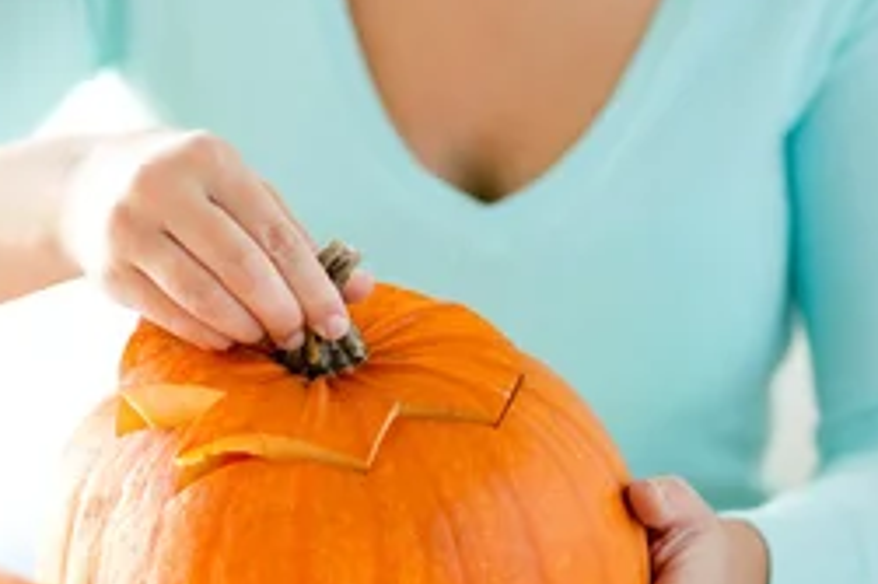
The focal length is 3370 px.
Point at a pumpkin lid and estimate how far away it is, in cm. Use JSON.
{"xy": [323, 382], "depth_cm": 148.1}
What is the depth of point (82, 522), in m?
1.493
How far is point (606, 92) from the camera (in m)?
2.077
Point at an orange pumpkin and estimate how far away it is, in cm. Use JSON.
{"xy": [358, 578], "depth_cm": 142.2}
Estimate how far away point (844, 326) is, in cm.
208.2
